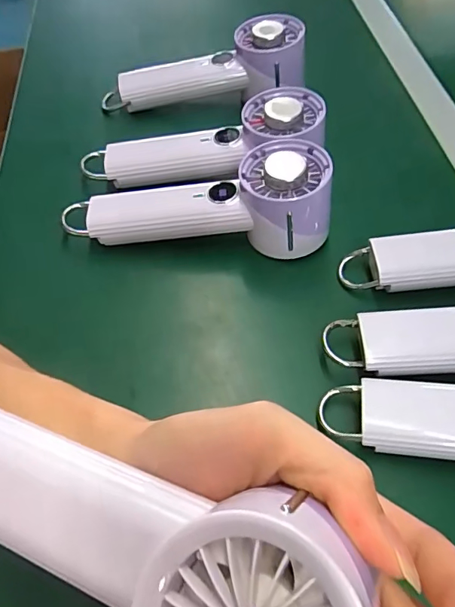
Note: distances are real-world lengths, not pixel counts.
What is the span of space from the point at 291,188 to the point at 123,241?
0.429 ft

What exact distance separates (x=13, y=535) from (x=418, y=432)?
0.645 ft

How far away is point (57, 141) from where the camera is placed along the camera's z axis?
0.45 metres

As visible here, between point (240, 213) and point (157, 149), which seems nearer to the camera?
point (240, 213)

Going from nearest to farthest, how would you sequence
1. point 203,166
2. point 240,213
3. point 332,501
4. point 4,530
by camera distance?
point 332,501
point 4,530
point 240,213
point 203,166

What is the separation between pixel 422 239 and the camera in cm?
33.8

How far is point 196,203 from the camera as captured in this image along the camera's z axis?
343 mm

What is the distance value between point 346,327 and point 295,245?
0.07 metres

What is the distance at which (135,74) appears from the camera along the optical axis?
0.46 m

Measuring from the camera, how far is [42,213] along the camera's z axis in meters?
0.39

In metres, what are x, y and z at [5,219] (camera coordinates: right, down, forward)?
(-0.178, -0.067, 0.383)

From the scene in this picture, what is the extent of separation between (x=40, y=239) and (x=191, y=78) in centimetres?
21.7

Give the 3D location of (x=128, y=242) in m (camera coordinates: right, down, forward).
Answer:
(-0.075, -0.046, 0.361)

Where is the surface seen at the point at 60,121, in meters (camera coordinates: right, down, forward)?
(-0.160, -0.174, 0.458)

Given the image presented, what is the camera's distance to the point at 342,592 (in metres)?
0.12

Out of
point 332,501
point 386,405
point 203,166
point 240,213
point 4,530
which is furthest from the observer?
point 203,166

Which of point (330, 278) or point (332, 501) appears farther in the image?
point (330, 278)

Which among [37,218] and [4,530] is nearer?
[4,530]

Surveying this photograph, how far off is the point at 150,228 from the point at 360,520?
0.26 metres

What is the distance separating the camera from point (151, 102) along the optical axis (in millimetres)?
463

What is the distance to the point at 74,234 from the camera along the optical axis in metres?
0.36

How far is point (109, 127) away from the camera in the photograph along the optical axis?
0.47 meters

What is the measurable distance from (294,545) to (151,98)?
0.44 metres
